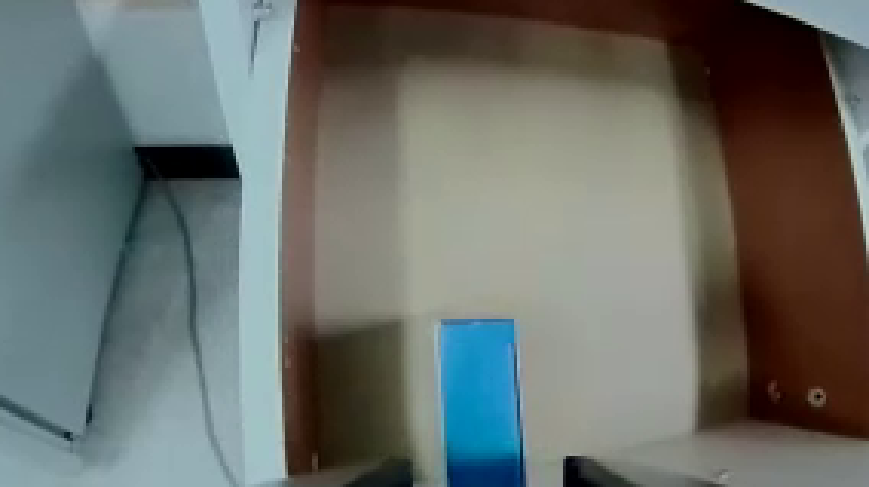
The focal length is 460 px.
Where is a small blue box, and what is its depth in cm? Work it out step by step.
Location: (478, 399)
Endpoints: (444, 483), (524, 478)
Size in the image = sqrt((524 - 444)^2 + (483 - 478)^2) = 80 px
Physical size: about 2.1 cm
Depth = focal length * physical size / size in the image = 460 * 2.1 / 80 = 12.1 cm
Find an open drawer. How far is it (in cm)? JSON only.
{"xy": [537, 182], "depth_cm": 29.3}
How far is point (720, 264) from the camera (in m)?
0.314
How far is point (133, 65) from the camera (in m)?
0.644
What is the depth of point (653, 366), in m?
0.291
